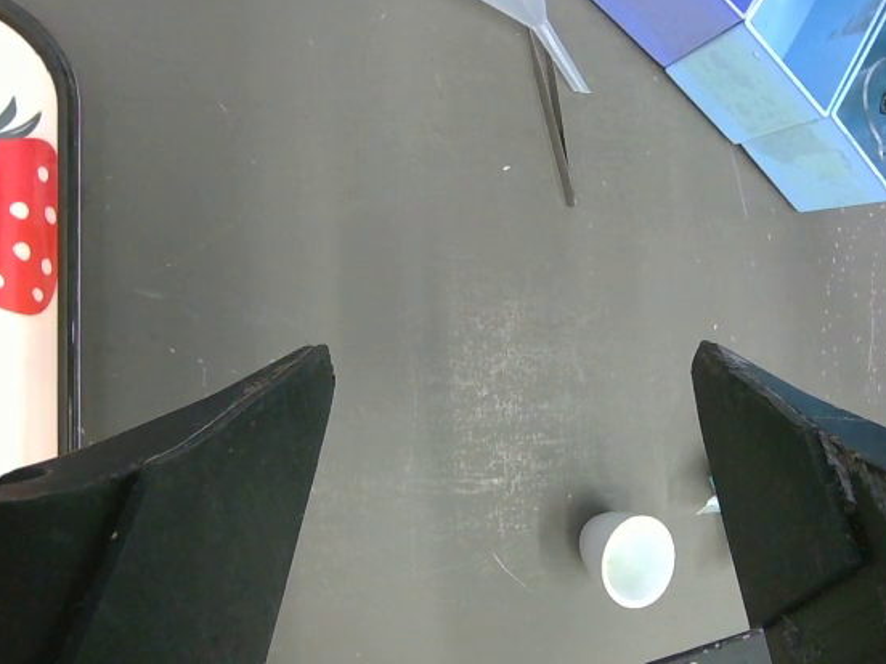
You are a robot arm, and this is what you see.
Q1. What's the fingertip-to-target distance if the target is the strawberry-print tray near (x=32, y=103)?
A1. 0.238 m

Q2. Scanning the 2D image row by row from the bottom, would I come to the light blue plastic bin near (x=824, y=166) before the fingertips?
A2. No

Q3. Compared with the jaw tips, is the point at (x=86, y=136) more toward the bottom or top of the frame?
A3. Top

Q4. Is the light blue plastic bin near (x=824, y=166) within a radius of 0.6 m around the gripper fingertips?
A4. Yes

